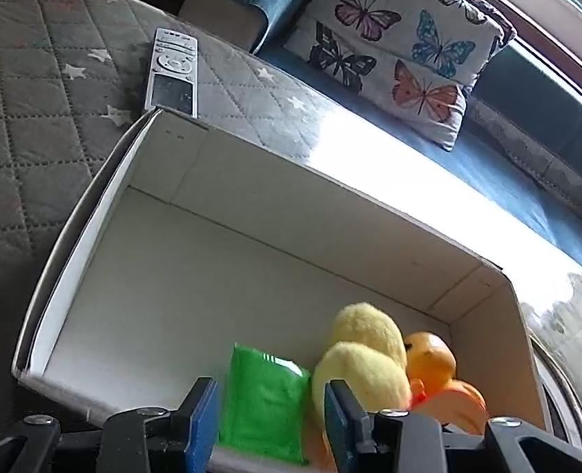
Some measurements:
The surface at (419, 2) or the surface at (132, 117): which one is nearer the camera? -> The surface at (132, 117).
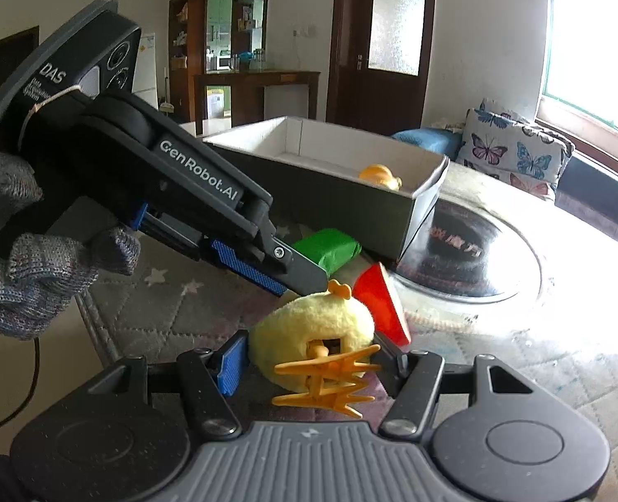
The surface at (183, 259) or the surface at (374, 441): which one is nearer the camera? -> The surface at (374, 441).
